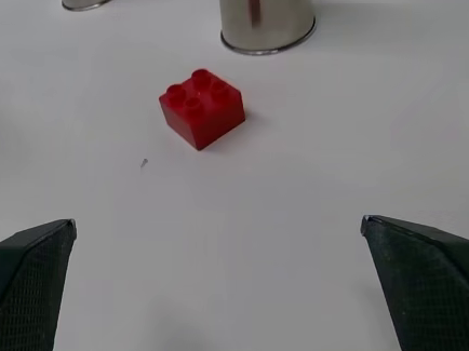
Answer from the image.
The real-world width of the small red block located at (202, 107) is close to 3.6 centimetres.
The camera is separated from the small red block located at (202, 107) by 20.6 centimetres.
